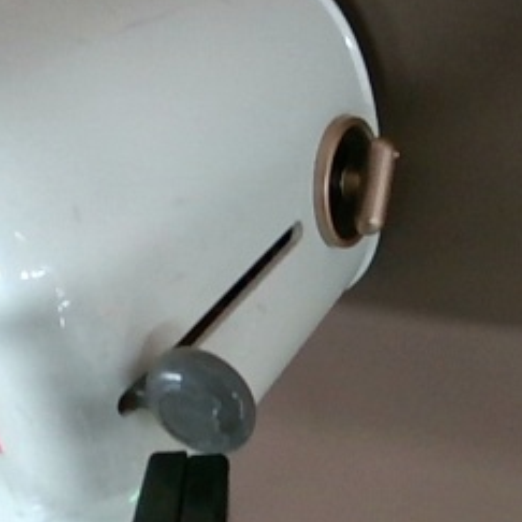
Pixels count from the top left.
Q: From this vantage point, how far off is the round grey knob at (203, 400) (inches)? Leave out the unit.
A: 6.4
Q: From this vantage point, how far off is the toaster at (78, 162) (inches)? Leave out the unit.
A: 6.7
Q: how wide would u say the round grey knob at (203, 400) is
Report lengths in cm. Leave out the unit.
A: 2.3
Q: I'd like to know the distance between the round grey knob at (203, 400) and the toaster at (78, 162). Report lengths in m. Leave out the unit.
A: 0.055
